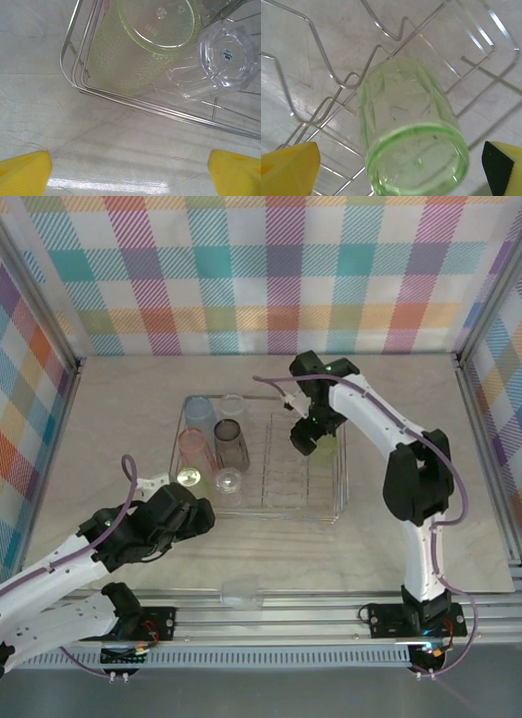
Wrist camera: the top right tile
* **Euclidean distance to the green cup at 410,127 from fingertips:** 0.5 inches
